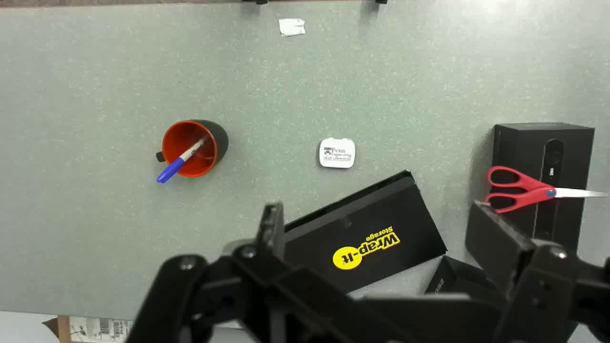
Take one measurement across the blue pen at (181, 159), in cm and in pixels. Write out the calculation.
Actual span ≈ 10.4 cm
Opposite edges: (159, 182), (204, 137)
Span in pixels = √((204 - 159)² + (182 - 137)²) = 64 px
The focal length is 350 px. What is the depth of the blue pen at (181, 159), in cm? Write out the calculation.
Depth = focal length × actual span / span in pixels = 350 × 10.4 / 64 = 56.9 cm
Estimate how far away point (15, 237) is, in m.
0.712
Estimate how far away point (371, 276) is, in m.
0.614
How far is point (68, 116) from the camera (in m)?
0.640
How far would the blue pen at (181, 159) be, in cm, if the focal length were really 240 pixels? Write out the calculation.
Depth = focal length × actual span / span in pixels = 240 × 10.4 / 64 = 39.0 cm
